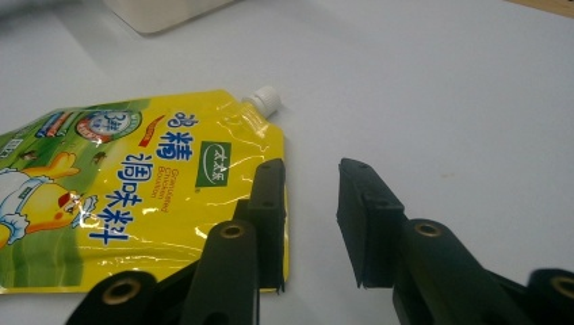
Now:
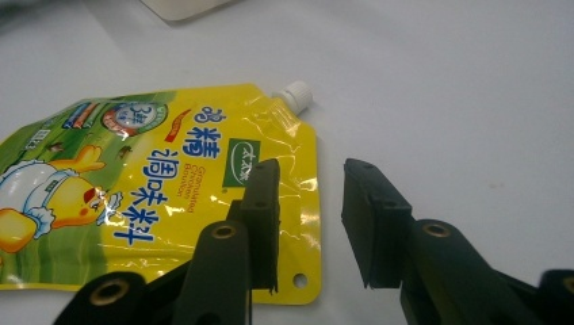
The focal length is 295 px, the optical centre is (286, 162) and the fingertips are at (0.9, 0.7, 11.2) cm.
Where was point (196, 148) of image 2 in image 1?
[170, 151]
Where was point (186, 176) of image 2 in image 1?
[160, 178]
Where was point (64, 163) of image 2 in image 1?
[37, 170]
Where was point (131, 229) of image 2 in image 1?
[107, 230]
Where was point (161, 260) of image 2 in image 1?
[136, 258]
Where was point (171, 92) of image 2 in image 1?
[145, 100]
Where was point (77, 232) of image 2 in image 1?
[52, 235]
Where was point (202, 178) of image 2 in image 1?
[175, 179]
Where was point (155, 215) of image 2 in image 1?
[129, 216]
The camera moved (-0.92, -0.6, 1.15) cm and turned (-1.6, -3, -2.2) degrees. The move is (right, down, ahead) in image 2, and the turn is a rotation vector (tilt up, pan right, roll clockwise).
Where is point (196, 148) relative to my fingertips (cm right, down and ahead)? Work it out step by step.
Match in image 1: (170, 151)
Lens distortion: small
With the camera's turn undone = (170, 151) rotated by (1.6, 3, 2.2) degrees = (188, 139)
Parallax in y = 139 - 148 = -9 px, too small to triangulate
Depth by eye ≈ 17.7 cm
Right of the camera = (x - centre x) · depth / focal length = (196 - 286) · 17.7 / 295 = -5.4 cm
Down from the camera = (y - centre y) · depth / focal length = (148 - 162) · 17.7 / 295 = -0.8 cm
From the fingertips = (right, down, depth) - fingertips = (-5.4, -0.8, 17.7) - (0.9, 0.7, 11.2) = (-6.3, -1.5, 6.5) cm
Between the fingers? no
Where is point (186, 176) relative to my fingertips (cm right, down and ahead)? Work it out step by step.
Match in image 1: (160, 178)
Lens distortion: small
With the camera's turn undone = (160, 178) rotated by (1.6, 3, 2.2) degrees = (178, 165)
Parallax in y = 165 - 176 = -11 px
Pixels from centre = 165 - 162 = 3 px
Depth = (focal length · move down - pixels from centre · move ahead) / parallax = (295 · (-0.6) - 3 · 1.15) / (-11) = (-177 - 3.45) / (-11) = -180.45 / (-11) = 16.4 cm
Right of the camera = (x - centre x) · depth / focal length = (186 - 286) · 16.4 / 295 = -5.6 cm
Down from the camera = (y - centre y) · depth / focal length = (176 - 162) · 16.4 / 295 = 0.8 cm
From the fingertips = (right, down, depth) - fingertips = (-5.6, 0.8, 16.4) - (0.9, 0.7, 11.2) = (-6.5, 0.1, 5.2) cm
Between the fingers? no
